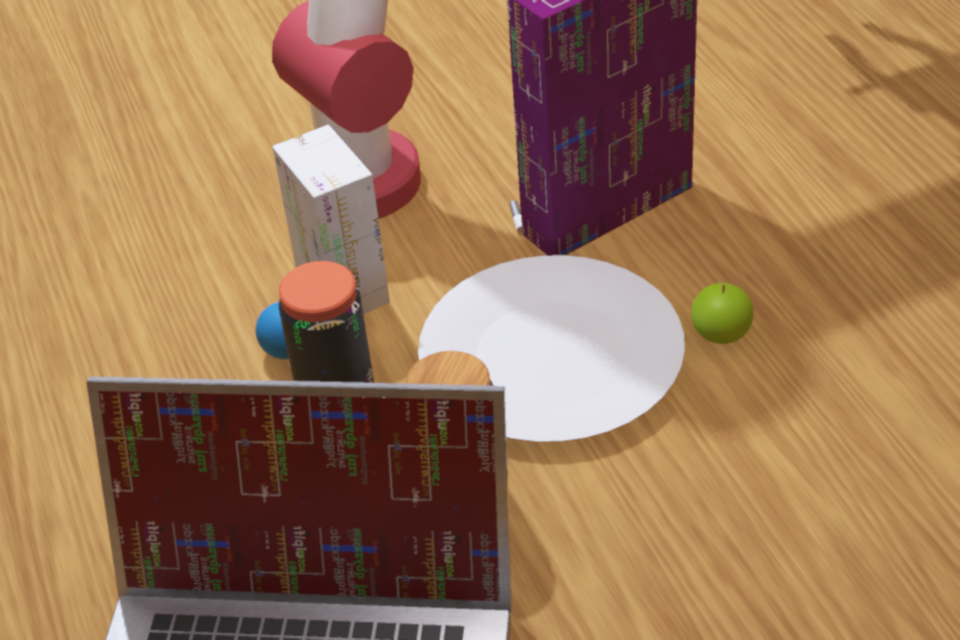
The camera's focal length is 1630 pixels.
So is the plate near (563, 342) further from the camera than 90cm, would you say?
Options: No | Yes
Yes
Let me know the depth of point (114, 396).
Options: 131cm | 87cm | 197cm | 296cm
131cm
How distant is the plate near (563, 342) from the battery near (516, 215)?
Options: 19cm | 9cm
19cm
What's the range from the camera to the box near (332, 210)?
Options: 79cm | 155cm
155cm
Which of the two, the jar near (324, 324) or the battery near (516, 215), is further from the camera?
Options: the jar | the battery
the battery
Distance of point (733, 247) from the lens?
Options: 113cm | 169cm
169cm
